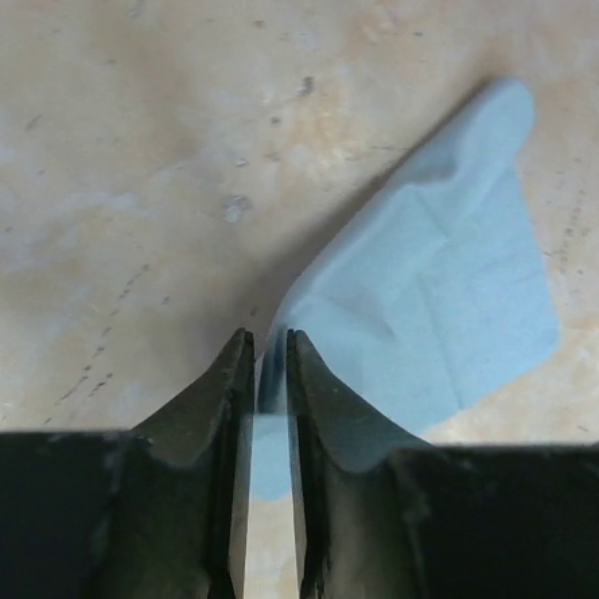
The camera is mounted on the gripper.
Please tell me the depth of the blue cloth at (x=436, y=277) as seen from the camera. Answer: The camera is 18.7 cm from the blue cloth at (x=436, y=277).
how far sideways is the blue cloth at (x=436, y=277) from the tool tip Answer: Roughly 5.9 cm right for the blue cloth at (x=436, y=277).
